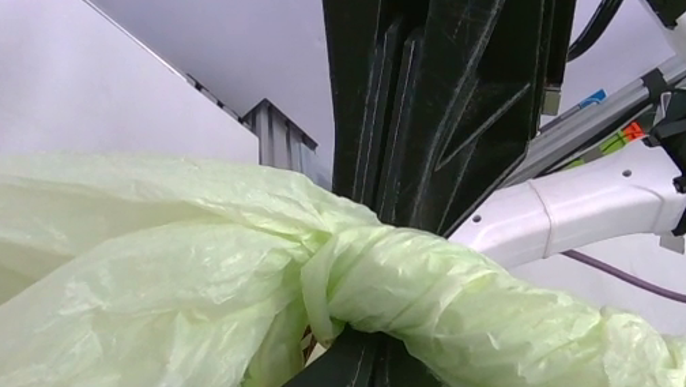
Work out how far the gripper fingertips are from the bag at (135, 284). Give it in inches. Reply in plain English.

Distance from the claw tips to the bag at (135, 284) is estimated at 2.7 in.

